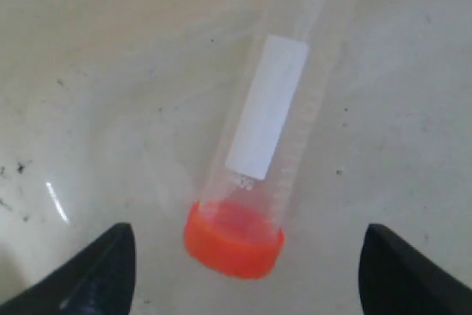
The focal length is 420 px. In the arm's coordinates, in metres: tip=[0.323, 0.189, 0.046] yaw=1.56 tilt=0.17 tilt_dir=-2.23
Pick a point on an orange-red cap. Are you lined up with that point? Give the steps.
Orange-red cap: at (235, 241)
Where the gripper would land: (264, 196)
Gap right in the picture ~ -0.006 m
Gap up in the picture ~ -0.003 m
Picture right, in the arm's axes = (cos(yaw), sin(yaw)) = (cos(1.56), sin(1.56)) = (0.011, 1.000)
Picture up, in the arm's axes = (-sin(yaw), cos(yaw)) = (-1.000, 0.011)
Move = gap right * picture right + gap up * picture up = -0.006 * (0.011, 1.000) + (-0.003) * (-1.000, 0.011) = (0.003, -0.006) m
New position = tip + move = (0.323, 0.189) + (0.003, -0.006) = (0.326, 0.183) m
Length of the move = sqrt(0.003**2 + (-0.006)**2) = 0.007 m
Lined up (within 0.02 m)? 0.007 < 0.02, so yes
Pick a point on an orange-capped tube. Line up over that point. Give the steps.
Orange-capped tube: at (289, 57)
Where the gripper would land: (264, 196)
Gap right in the picture ~ 0.006 m
Gap up in the picture ~ 0.053 m
Picture right, in the arm's axes = (cos(yaw), sin(yaw)) = (cos(1.56), sin(1.56)) = (0.011, 1.000)
Picture up, in the arm's axes = (-sin(yaw), cos(yaw)) = (-1.000, 0.011)
Move = gap right * picture right + gap up * picture up = 0.006 * (0.011, 1.000) + 0.053 * (-1.000, 0.011) = (-0.053, 0.007) m
New position = tip + move = (0.323, 0.189) + (-0.053, 0.007) = (0.270, 0.196) m
Length of the move = sqrt((-0.053)**2 + 0.007**2) = 0.053 m
Lined up already (within 0.02 m)? 0.053 >= 0.02, so no
